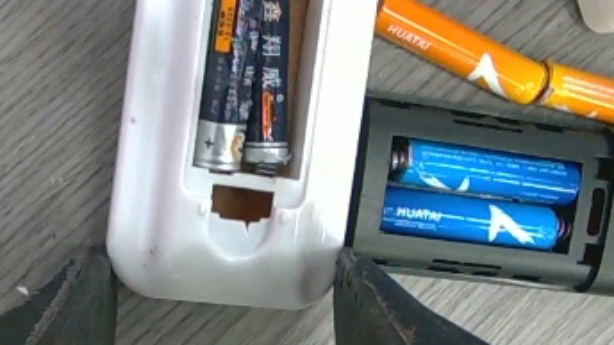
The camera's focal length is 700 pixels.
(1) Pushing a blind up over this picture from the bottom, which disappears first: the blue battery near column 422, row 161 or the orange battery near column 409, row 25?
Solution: The blue battery.
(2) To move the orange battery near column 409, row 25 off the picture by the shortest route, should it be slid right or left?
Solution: Right.
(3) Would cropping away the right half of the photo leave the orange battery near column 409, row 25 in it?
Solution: No.
